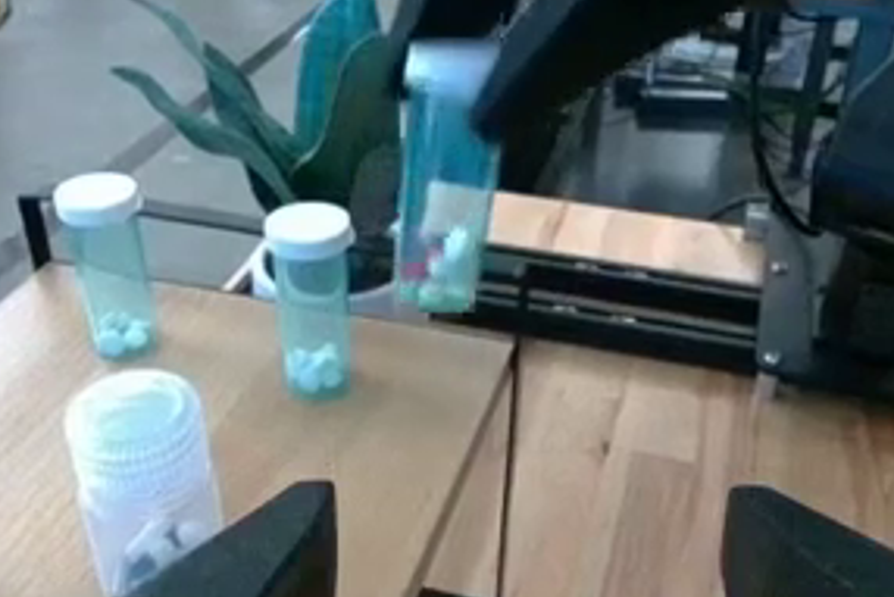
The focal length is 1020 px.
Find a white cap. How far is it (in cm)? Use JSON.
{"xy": [98, 198], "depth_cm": 33.6}
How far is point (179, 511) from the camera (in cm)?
25.9
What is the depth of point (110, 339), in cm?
35.9
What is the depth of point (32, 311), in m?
0.39
